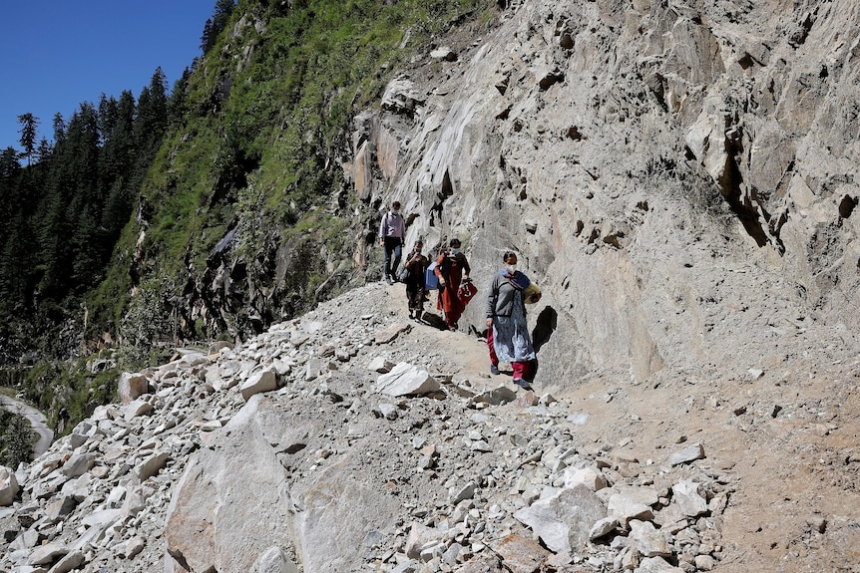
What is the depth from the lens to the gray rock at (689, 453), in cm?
454.7
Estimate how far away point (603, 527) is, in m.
4.104
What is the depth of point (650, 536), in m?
3.883
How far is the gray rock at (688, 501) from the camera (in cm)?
405.9
